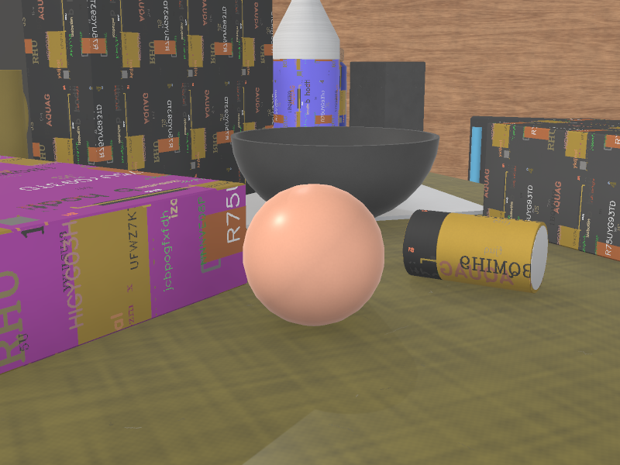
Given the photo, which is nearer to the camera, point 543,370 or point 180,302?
point 543,370

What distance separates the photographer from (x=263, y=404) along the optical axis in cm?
24.0

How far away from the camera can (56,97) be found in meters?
0.465

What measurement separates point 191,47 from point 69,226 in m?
0.273

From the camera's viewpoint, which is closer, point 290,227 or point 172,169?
point 290,227

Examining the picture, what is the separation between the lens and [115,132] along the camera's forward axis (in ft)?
1.539

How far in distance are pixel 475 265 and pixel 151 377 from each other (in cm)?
16.2

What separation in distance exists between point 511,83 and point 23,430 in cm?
387.6

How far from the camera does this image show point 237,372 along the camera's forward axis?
0.264 meters

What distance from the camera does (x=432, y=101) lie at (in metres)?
4.036

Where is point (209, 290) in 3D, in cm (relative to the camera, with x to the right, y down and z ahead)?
(-4.5, 2.6, 34.5)

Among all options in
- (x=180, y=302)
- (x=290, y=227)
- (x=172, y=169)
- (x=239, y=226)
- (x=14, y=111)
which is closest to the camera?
(x=290, y=227)

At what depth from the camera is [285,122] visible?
69.9 centimetres

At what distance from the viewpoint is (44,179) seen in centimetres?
36.7

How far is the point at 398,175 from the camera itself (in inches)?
18.35

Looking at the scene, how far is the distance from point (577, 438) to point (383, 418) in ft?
0.182

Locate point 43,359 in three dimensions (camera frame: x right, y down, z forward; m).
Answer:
(-0.095, 0.046, 0.275)
